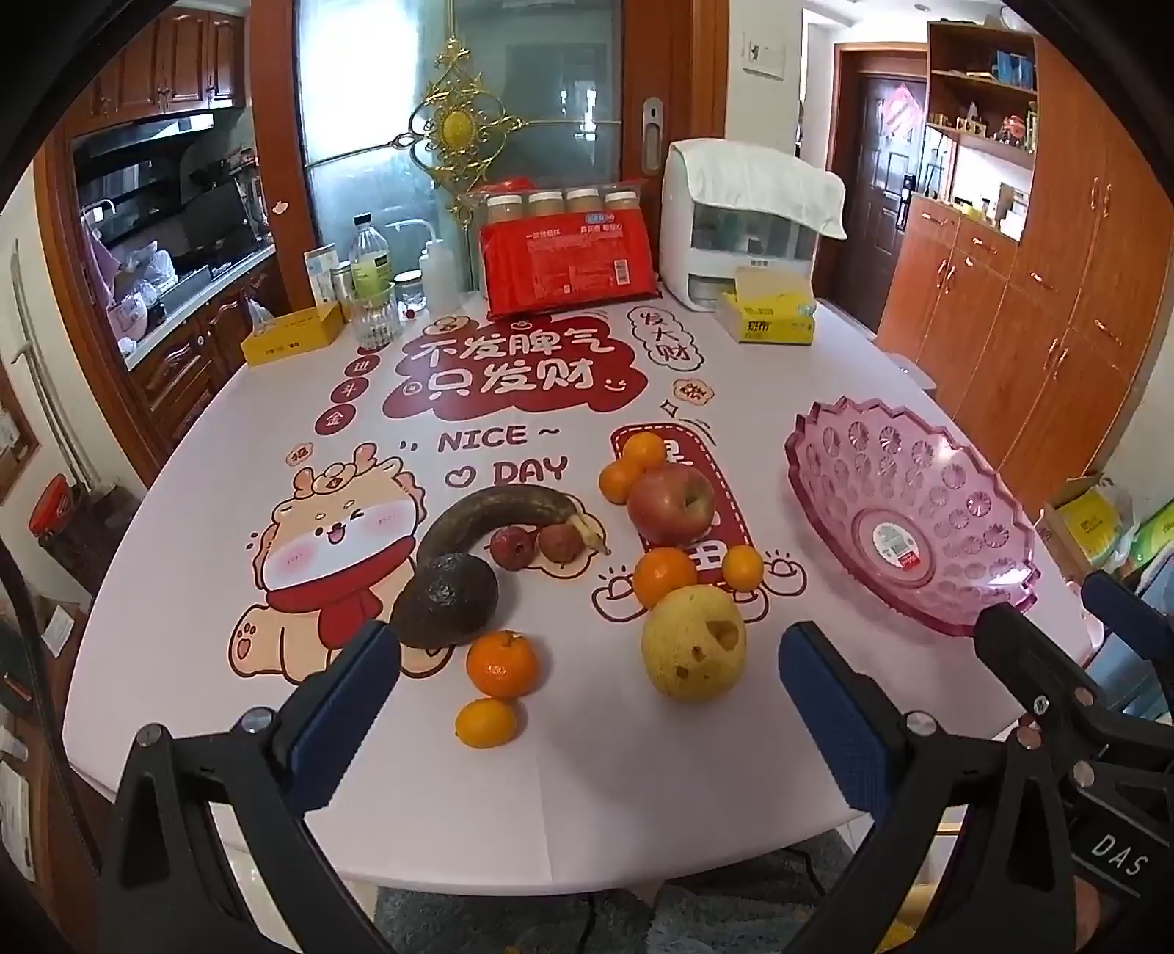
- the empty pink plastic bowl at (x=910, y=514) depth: 37 centimetres.
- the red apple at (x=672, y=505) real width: 7 centimetres.
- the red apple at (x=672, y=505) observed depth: 32 centimetres.
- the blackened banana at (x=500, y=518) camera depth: 35 centimetres.
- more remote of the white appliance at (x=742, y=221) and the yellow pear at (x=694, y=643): The white appliance.
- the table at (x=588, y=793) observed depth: 23 centimetres.
